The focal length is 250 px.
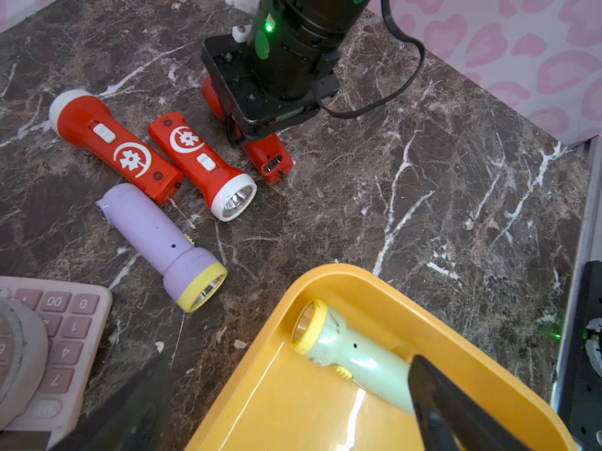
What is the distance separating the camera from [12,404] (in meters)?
0.156

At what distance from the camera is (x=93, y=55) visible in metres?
0.279

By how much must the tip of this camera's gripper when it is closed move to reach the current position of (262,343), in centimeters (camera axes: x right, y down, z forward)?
(-2.2, 2.3, 7.0)

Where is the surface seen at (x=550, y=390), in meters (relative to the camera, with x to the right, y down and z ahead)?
(0.261, 0.162, 0.277)

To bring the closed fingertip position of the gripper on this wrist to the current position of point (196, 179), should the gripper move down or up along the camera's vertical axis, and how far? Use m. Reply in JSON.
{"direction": "up", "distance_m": 0.090}

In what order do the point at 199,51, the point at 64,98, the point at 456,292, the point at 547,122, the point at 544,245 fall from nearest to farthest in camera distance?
the point at 64,98, the point at 456,292, the point at 199,51, the point at 544,245, the point at 547,122

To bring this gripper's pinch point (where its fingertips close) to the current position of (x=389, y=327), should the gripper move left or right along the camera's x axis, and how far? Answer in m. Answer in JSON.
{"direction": "right", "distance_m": 0.084}

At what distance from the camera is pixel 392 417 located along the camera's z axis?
9.17 inches

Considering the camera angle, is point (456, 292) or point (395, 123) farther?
point (395, 123)

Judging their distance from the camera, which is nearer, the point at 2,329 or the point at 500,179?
the point at 2,329

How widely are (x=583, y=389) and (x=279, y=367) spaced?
1.038 feet

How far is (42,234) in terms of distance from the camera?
0.716 feet

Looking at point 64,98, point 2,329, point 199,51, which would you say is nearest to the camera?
point 2,329

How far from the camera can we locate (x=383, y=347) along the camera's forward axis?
22.3 centimetres

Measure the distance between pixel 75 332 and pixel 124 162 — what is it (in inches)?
5.35

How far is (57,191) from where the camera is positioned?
231 millimetres

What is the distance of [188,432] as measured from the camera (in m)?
0.201

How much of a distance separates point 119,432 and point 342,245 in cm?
23.2

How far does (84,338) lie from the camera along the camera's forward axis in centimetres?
19.0

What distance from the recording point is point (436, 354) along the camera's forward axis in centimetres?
22.5

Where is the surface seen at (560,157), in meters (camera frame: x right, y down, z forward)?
(0.379, -0.094, 0.386)

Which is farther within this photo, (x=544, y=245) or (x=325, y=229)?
(x=544, y=245)

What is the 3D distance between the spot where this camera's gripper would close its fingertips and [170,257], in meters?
0.149

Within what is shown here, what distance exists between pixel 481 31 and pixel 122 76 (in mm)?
510

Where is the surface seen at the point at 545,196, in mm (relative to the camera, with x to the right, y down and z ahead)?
(331, -37, 357)

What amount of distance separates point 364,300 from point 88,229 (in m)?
0.259

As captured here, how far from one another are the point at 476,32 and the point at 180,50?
0.441m
